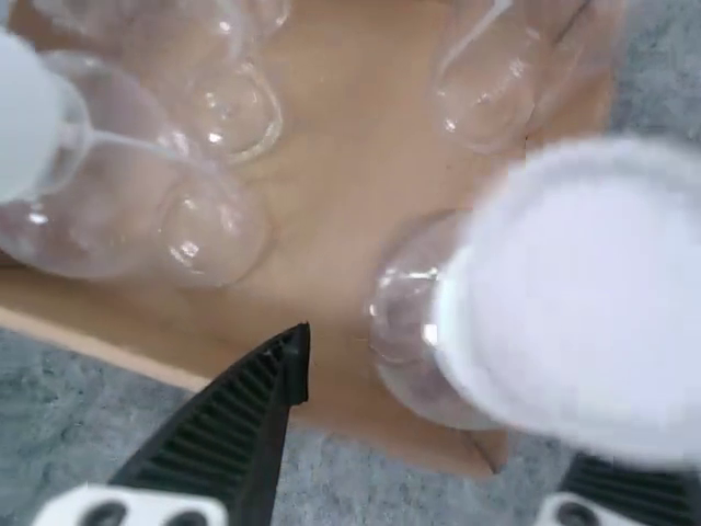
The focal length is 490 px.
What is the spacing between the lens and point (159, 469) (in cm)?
8.3

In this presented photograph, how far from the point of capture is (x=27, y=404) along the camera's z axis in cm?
19.9

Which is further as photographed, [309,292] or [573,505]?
[309,292]

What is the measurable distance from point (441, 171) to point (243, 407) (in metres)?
0.15

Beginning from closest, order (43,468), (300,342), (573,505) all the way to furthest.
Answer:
(573,505)
(300,342)
(43,468)

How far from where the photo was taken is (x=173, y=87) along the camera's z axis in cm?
22.1

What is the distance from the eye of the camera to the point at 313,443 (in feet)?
0.67

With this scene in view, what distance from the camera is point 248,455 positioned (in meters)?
0.09

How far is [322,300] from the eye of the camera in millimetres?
210

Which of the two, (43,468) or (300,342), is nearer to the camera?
(300,342)

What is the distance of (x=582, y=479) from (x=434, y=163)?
0.16 metres

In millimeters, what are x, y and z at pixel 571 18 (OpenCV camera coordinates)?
(86, -101, 203)

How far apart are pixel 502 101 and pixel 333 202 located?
91 millimetres

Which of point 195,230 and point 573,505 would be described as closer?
point 573,505

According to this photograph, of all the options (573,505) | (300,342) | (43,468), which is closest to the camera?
(573,505)

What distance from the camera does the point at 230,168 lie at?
8.53 inches

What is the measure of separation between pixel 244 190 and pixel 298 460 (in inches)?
4.57

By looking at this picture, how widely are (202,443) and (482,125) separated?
18.7 cm

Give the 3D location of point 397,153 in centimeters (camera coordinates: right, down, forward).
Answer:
(1.6, -5.0, 22.2)

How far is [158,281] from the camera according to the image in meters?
0.21

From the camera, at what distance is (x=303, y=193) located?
0.710 ft

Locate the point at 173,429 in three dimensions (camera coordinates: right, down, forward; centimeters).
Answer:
(-3.5, 3.1, 9.2)
